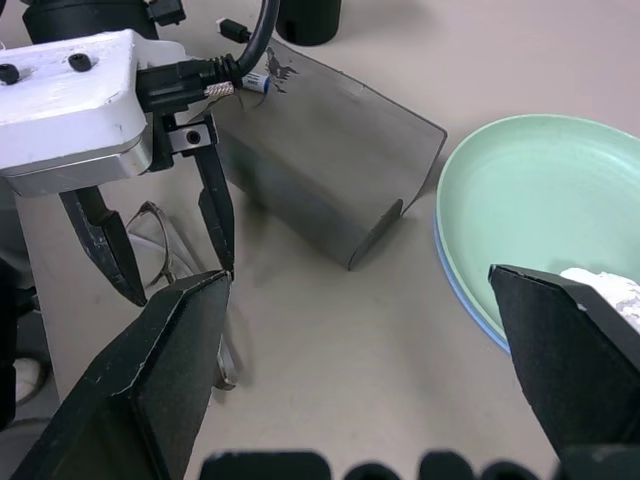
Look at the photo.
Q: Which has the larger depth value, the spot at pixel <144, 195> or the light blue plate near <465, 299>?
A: spot at pixel <144, 195>
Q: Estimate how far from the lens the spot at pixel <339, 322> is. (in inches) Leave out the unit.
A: 8.4
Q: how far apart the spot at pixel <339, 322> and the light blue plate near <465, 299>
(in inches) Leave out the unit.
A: 2.6
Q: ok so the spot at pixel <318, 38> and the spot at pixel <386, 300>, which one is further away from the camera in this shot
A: spot at pixel <318, 38>
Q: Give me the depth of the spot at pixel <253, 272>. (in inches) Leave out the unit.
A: 9.0
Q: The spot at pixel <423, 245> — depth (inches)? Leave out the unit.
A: 9.3
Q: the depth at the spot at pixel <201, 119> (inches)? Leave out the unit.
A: 6.3
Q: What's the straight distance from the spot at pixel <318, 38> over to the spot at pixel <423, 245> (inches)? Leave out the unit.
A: 7.8
